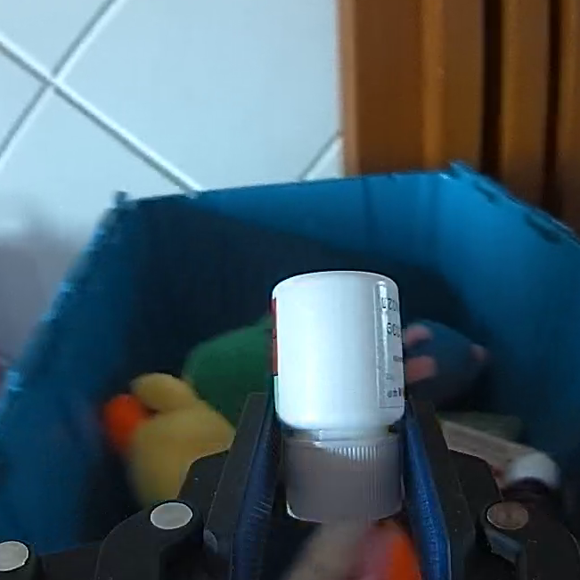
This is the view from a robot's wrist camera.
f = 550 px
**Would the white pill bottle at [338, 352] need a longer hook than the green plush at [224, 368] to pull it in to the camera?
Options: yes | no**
no

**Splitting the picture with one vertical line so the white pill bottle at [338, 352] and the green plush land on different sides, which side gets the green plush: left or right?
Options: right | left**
left

